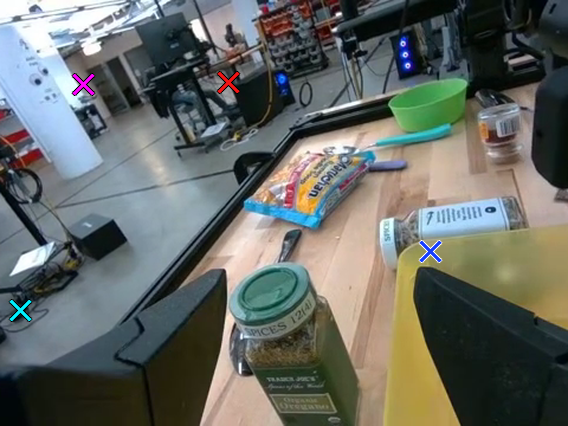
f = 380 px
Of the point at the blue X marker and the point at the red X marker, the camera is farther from the point at the red X marker.
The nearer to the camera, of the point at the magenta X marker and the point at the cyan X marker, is the point at the cyan X marker.
